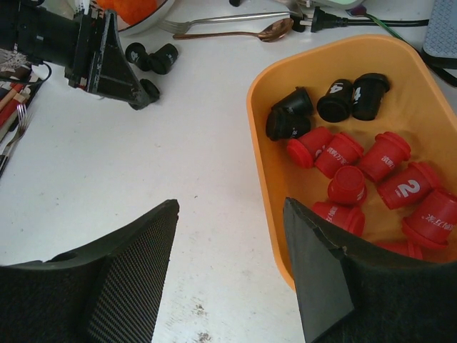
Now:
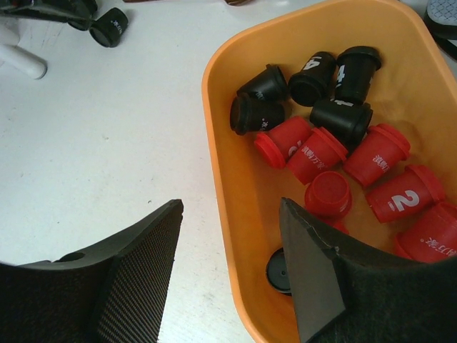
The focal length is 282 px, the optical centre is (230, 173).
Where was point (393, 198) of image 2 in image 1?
[399, 186]
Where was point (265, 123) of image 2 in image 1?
[295, 132]
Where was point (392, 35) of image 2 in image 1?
[395, 64]
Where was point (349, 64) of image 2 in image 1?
[364, 87]
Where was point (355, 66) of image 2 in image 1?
[369, 88]
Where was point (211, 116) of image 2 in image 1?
[254, 123]
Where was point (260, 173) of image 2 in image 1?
[290, 173]
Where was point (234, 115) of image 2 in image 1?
[270, 125]
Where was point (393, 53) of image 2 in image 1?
[397, 79]
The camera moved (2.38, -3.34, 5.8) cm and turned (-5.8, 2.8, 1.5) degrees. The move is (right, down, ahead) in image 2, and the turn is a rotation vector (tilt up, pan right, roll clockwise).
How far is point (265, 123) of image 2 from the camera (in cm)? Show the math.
In image 1: (295, 132)
Lens distortion: small
With the camera's turn undone = (295, 132) rotated by (5.8, -2.8, -1.5) degrees = (280, 101)
Disparity in y = 101 − 123 = -22 px
Pixels from centre = 101 − 173 = -72 px
Depth = (focal length × move down − pixels from centre × move ahead) / disparity = (282 × (-3.34) − (-72) × 5.8) / (-22) = (-941.88 − (-417.6)) / (-22) = -524.28 / (-22) = 23.8 cm
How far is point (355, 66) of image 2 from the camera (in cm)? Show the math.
In image 1: (369, 88)
Lens distortion: small
With the camera's turn undone = (369, 88) rotated by (5.8, -2.8, -1.5) degrees = (354, 55)
Disparity in y = 55 − 66 = -11 px
Pixels from centre = 55 − 173 = -118 px
Depth = (focal length × move down − pixels from centre × move ahead) / disparity = (282 × (-3.34) − (-118) × 5.8) / (-11) = (-941.88 − (-684.4)) / (-11) = -257.48 / (-11) = 23.4 cm
